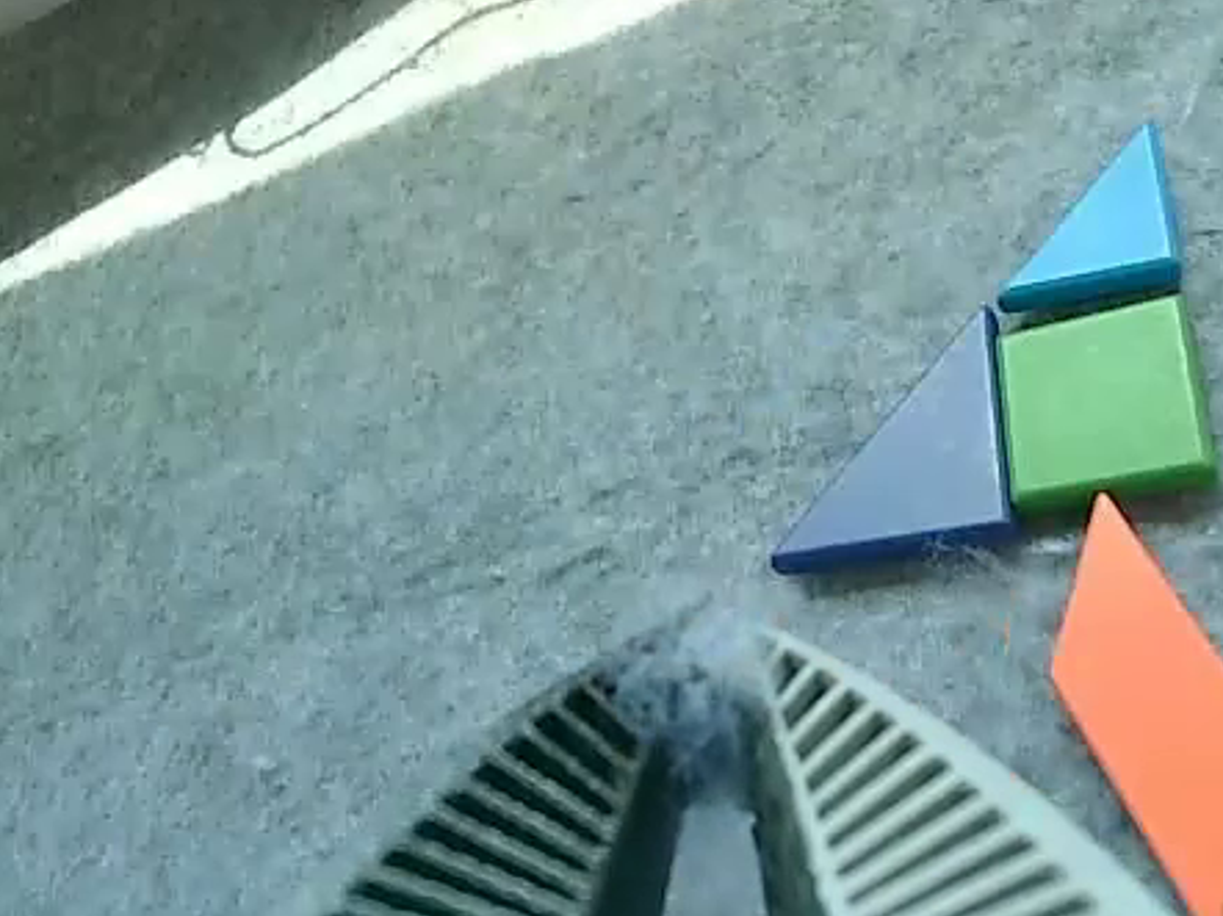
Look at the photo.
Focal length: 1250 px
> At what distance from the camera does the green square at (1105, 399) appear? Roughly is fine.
Seen from the camera, the green square at (1105, 399) lies at a depth of 22 centimeters.
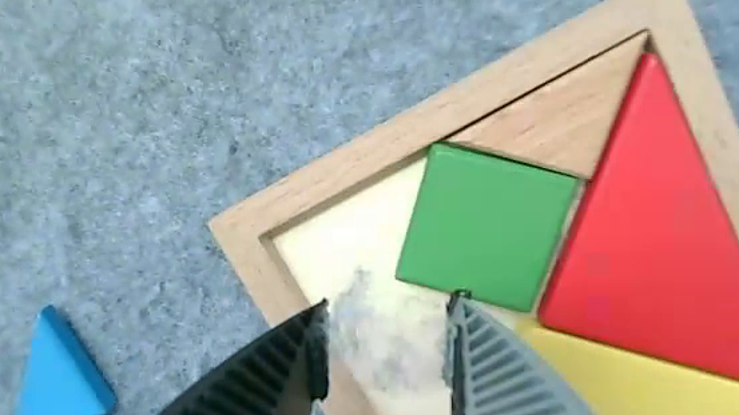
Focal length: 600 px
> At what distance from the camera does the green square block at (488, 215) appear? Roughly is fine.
Seen from the camera, the green square block at (488, 215) lies at a depth of 14 centimeters.
